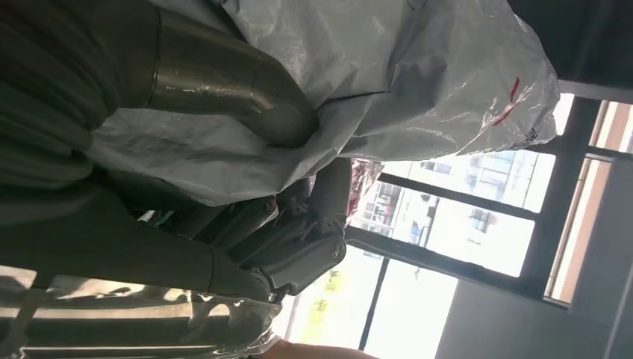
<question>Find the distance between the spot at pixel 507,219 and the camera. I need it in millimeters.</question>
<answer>Approximately 2740 millimeters</answer>
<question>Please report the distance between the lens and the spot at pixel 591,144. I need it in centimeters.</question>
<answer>Approximately 260.9 centimeters</answer>
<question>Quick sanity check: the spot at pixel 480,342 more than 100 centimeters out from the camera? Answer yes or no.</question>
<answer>Yes</answer>
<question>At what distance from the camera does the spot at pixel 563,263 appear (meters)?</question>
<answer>Approximately 2.499 meters</answer>
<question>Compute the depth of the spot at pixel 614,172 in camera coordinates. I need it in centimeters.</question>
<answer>Approximately 252.8 centimeters</answer>
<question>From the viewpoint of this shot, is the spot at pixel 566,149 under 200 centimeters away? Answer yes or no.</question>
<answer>No</answer>
